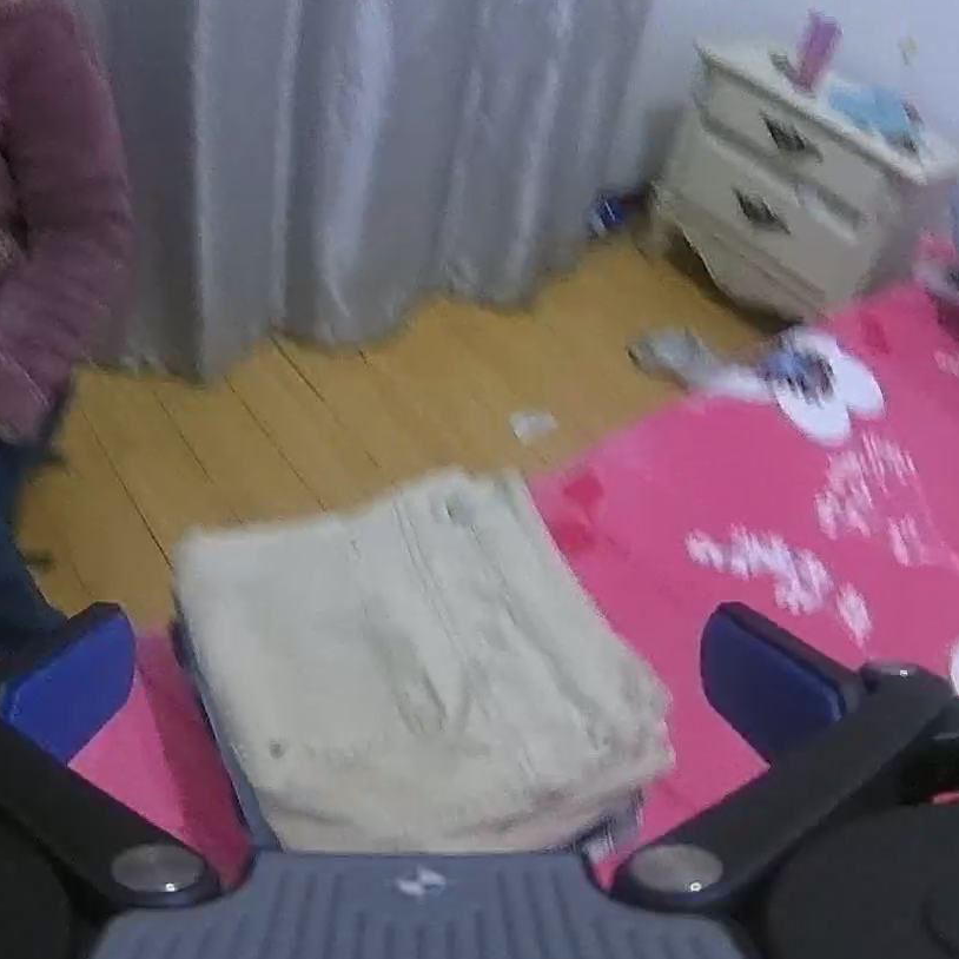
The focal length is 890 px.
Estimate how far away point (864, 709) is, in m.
0.08
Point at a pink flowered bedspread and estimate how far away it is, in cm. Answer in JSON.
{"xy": [858, 513], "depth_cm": 81.3}
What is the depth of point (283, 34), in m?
1.20
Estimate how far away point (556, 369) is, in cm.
156.1
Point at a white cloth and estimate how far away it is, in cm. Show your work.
Location: (412, 678)
Endpoints: (218, 729), (610, 631)
Span in pixels = sqrt((610 - 218)^2 + (729 - 631)^2) = 404 px
Actual span ≈ 23.3 cm
Distance from the camera = focal length * actual span / span in pixels = 890 * 23.3 / 404 = 51.3 cm
